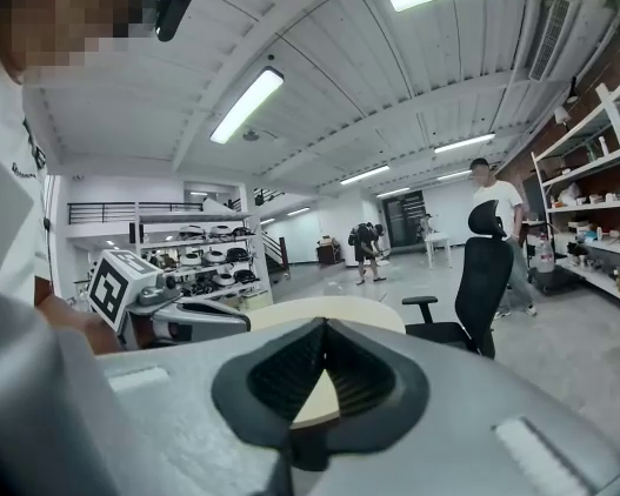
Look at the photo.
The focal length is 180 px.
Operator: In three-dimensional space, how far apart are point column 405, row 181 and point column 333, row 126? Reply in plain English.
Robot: roughly 3.24m
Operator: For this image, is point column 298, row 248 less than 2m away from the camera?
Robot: no
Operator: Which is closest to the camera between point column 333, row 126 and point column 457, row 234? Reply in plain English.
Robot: Going with point column 333, row 126.
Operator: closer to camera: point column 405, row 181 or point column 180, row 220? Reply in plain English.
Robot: Point column 180, row 220, it seems.
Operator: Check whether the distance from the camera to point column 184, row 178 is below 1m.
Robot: no
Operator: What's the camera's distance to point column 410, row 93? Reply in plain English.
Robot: Around 1.55m.
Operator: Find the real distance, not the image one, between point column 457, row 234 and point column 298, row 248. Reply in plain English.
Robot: Around 4.97m, point to point.
